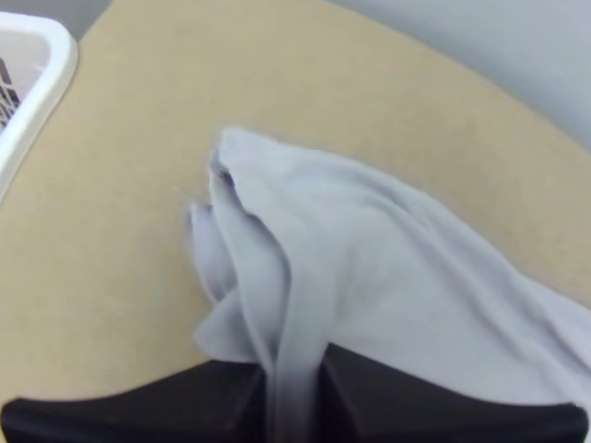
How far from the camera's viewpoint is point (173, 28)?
262 mm

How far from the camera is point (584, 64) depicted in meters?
0.281

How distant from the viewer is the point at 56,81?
217mm

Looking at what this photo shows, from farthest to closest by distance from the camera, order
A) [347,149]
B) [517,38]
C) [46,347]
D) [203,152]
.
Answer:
[517,38] > [347,149] > [203,152] > [46,347]

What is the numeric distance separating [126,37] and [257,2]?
0.108 m

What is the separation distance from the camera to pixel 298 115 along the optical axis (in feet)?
0.852

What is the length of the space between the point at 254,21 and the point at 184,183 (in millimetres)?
149

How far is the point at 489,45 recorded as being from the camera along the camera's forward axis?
0.309 metres

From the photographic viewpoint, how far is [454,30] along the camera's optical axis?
0.309m

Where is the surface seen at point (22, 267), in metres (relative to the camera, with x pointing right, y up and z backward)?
(-0.158, -0.024, -0.188)

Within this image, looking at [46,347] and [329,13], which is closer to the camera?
[46,347]

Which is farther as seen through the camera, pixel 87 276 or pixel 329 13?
pixel 329 13

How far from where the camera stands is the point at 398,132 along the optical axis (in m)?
0.275

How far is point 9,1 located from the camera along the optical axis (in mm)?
339

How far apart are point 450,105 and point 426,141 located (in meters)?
0.051

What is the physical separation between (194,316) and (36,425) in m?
0.172

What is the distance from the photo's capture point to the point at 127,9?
260 mm

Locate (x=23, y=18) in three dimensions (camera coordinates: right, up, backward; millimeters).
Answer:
(-212, 164, -226)

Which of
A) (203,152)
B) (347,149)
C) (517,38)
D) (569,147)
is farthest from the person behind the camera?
(569,147)

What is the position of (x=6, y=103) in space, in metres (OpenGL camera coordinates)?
(-0.296, 0.127, -0.315)

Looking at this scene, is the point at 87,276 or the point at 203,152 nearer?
the point at 87,276

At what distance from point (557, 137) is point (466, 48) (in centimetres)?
12.9

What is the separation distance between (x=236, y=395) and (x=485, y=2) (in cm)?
34.6
